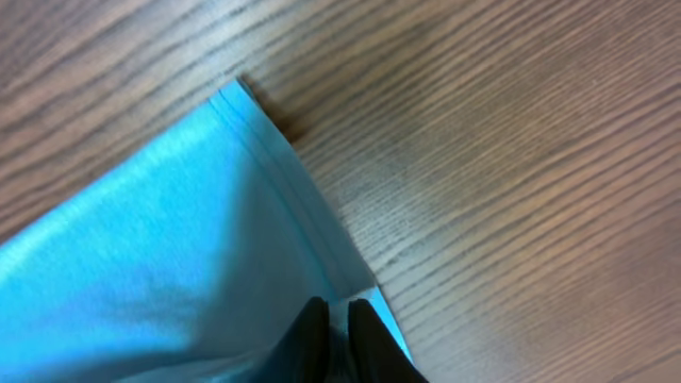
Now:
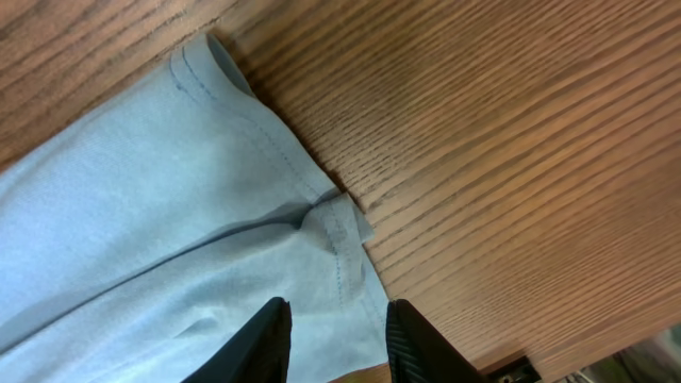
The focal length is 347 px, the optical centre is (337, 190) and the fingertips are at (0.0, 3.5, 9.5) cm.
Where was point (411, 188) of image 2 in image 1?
[424, 247]
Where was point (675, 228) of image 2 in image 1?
[677, 284]
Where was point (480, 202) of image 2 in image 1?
[487, 259]
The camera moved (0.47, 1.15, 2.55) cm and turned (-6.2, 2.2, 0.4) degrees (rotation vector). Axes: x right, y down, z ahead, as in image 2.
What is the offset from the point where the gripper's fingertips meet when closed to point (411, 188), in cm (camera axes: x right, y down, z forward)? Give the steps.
Same point in image 1: (424, 247)
Lens distortion: small
Corrected for the turn = (424, 247) rotated by (6.2, -2.2, -0.4) degrees = (409, 208)
Parallax in y = 208 - 188 = 20 px
Pixels from centre = 208 - 190 = 18 px
Depth = (focal length × move down - pixels from centre × move ahead) / parallax = (347 × 1.15 - 18 × 2.55) / 20 = (399.05 - 45.9) / 20 = 353.15 / 20 = 17.7 cm
Right of the camera = (x - centre x) × depth / focal length = (411 - 337) × 17.7 / 347 = 3.8 cm
Down from the camera = (y - centre y) × depth / focal length = (188 - 190) × 17.7 / 347 = -0.1 cm
From the fingertips = (right, down, depth) - fingertips = (3.8, -0.1, 17.7) - (0.0, 3.5, 9.5) = (3.8, -3.6, 8.2) cm
Between the fingers? no
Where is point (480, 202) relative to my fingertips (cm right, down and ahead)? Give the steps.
Same point in image 1: (487, 259)
Lens distortion: small
Corrected for the turn = (487, 259) rotated by (6.2, -2.2, -0.4) degrees = (470, 219)
Parallax in y = 219 - 202 = 17 px
Pixels from centre = 219 - 190 = 29 px
Depth = (focal length × move down - pixels from centre × move ahead) / parallax = (347 × 1.15 - 29 × 2.55) / 17 = (399.05 - 73.95) / 17 = 325.1 / 17 = 19.1 cm
Right of the camera = (x - centre x) × depth / focal length = (480 - 337) × 19.1 / 347 = 7.9 cm
Down from the camera = (y - centre y) × depth / focal length = (202 - 190) × 19.1 / 347 = 0.7 cm
From the fingertips = (right, down, depth) - fingertips = (7.9, 0.7, 19.1) - (0.0, 3.5, 9.5) = (7.9, -2.8, 9.6) cm
Between the fingers? no
